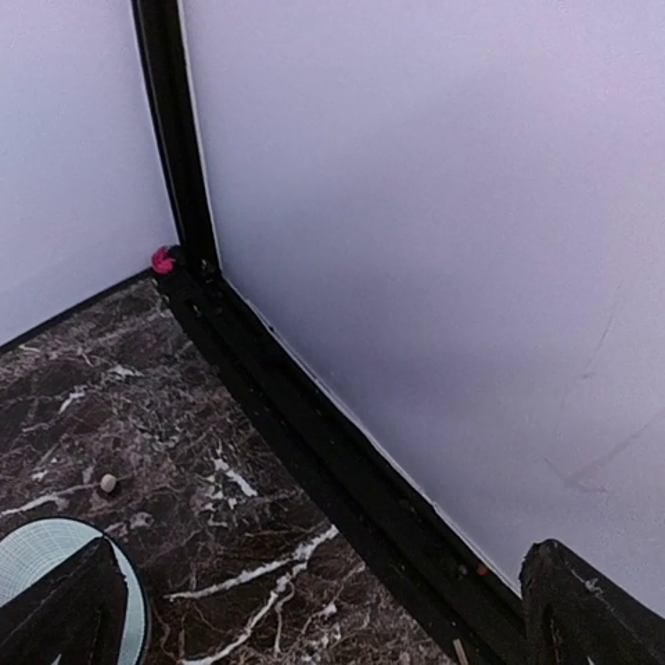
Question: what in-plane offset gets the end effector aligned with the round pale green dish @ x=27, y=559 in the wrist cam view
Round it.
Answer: left by 0.17 meters; down by 0.12 meters

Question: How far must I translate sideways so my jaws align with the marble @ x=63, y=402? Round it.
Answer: left by 0.21 meters

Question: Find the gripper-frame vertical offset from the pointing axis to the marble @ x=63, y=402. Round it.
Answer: down by 0.11 meters

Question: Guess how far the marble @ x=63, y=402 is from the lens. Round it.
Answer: about 0.34 meters

